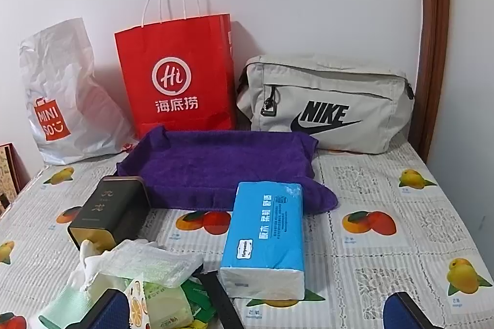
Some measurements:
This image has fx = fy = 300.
nearer the camera, the blue tissue pack or the red paper bag at (176, 63):
the blue tissue pack
breadth of the blue tissue pack:
3 inches
depth to the purple cloth tray:
22 inches
range to the grey Nike pouch:
21 inches
